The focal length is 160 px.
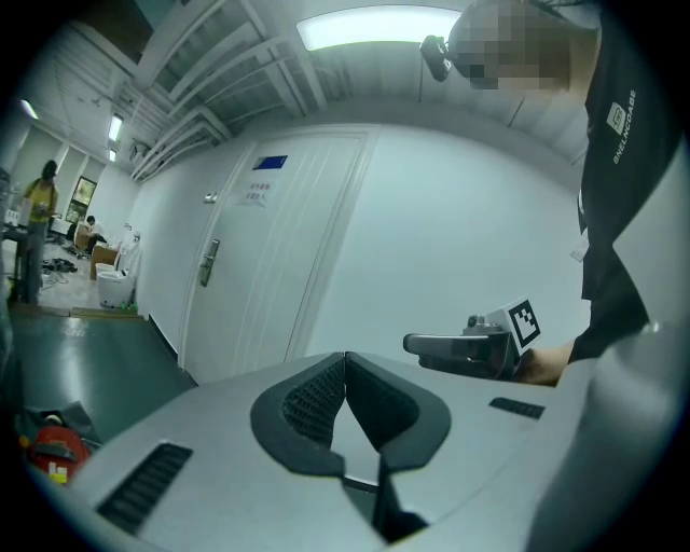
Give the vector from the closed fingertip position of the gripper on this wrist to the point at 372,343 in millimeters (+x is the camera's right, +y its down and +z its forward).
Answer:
(115, 255, 566)

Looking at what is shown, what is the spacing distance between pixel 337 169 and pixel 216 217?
991 millimetres

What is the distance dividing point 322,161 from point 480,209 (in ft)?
3.09

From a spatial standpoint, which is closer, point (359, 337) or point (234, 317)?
point (359, 337)

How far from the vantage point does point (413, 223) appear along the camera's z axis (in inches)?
28.42

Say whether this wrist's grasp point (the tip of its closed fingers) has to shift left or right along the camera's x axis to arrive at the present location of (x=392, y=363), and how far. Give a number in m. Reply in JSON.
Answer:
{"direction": "right", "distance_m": 0.020}

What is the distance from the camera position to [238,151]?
116.2cm

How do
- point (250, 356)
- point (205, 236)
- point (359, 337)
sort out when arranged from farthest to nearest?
1. point (205, 236)
2. point (250, 356)
3. point (359, 337)

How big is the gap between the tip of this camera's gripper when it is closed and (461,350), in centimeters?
15.0

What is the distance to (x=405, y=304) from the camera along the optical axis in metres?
0.67

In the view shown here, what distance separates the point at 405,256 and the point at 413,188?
374 mm

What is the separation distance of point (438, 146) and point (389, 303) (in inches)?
38.78

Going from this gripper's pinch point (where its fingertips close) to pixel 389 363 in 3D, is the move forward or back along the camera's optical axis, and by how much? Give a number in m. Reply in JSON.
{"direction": "back", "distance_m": 0.025}

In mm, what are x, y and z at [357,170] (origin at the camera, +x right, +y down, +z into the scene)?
(73, -581, 834)

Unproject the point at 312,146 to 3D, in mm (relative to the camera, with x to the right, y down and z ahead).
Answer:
(-223, -881, 949)

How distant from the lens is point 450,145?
2.454 feet

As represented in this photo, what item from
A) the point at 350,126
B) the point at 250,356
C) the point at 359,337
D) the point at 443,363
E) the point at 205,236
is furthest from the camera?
the point at 205,236

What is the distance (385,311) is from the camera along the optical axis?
688 millimetres

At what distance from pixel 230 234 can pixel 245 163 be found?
66.3cm

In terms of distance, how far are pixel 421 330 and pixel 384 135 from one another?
1.15 m

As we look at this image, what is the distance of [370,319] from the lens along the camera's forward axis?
69.5 cm

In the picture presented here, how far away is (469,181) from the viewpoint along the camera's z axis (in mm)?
690

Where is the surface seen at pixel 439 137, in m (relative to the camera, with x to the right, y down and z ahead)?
(0.604, -0.866, 0.770)

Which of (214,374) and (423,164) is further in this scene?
(214,374)

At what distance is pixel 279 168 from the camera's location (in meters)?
0.97

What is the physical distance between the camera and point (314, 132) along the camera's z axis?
3.184ft

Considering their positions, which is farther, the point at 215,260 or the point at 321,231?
the point at 215,260
